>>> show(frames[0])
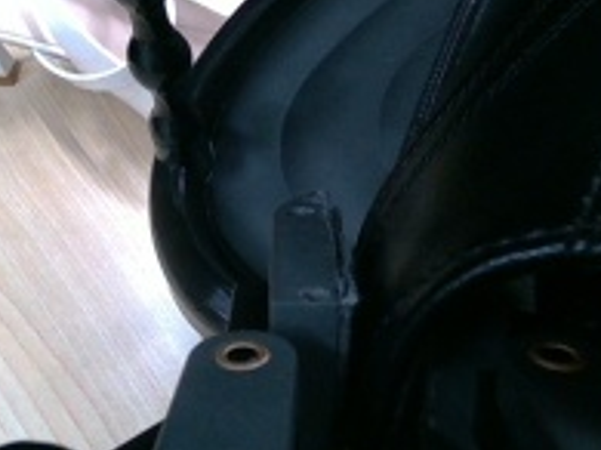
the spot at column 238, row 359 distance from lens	0.077 m
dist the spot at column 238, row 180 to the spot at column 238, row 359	0.126 m
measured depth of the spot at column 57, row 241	0.308 m
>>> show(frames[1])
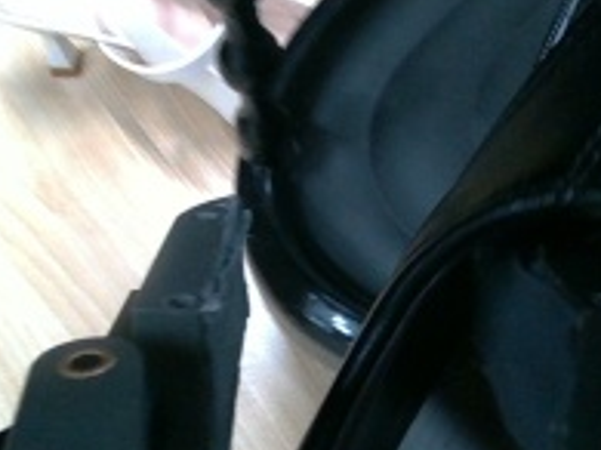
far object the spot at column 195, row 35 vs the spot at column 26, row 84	the spot at column 26, row 84
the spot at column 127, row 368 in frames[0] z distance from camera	0.279 m
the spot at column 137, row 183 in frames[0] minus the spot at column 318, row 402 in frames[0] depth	0.237 m
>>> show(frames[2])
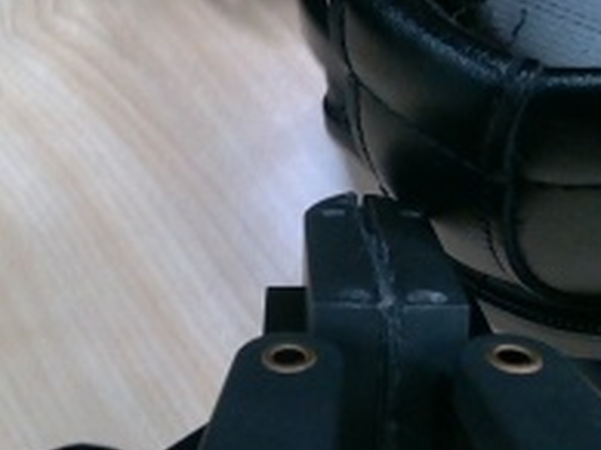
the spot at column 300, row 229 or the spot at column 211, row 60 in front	the spot at column 300, row 229
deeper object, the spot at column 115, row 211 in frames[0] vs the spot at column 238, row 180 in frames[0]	the spot at column 115, row 211 in frames[0]
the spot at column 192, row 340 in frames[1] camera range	0.078 m
